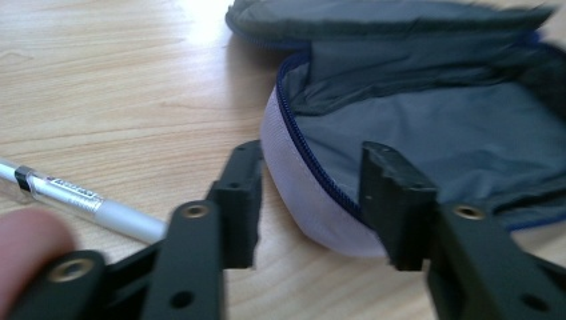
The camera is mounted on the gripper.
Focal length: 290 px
So how far away from us is point (538, 71) in this picture? No need to be exact. About 21 cm
what is distance of the pen at (80, 199) to the camera
No need to be exact. About 13 cm
What's the distance from my viewpoint to point (132, 26)? No need to be exact. About 20 cm
Quick one: depth of point (195, 224)? No need to be exact. About 7 cm
Find the depth of point (208, 210). No need to be exact. About 7 cm
How much distance separates the camera from point (331, 298)? No need to be exact. About 13 cm
Where along the depth axis is point (136, 90), counting from the camera? No need to be exact. About 17 cm
From this vantage point, how far off is point (191, 42)? No need to be exact. About 20 cm
